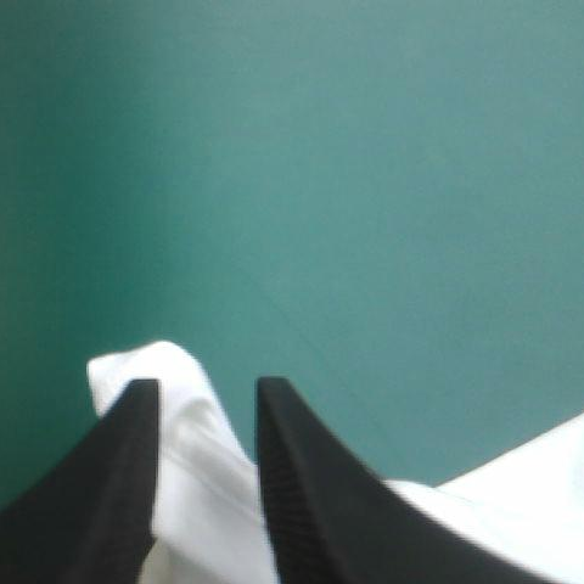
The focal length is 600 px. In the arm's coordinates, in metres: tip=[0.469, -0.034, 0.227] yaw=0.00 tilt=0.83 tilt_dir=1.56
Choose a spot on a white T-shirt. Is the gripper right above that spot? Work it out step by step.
White T-shirt: pixel (201, 499)
Spot straight below the gripper: (211, 491)
Error right in the image ~ -0.004 m
Error up in the image ~ -0.002 m
Image right, in the arm's axes = (cos(yaw), sin(yaw)) = (cos(0.00), sin(0.00)) = (1.000, 0.000)
Image up, in the arm's axes = (-sin(yaw), cos(yaw)) = (0.000, 1.000)
Move = error right * image right + error up * image up = -0.004 * (1.000, 0.000) + (-0.002) * (0.000, 1.000) = (-0.004, -0.002) m
Target = tip + move = (0.469, -0.034) + (-0.004, -0.002) = (0.465, -0.036) m
Length of the move = sqrt((-0.004)**2 + (-0.002)**2) = 0.004 m
Lined up (within 0.02 m)? 0.004 < 0.02, so yes
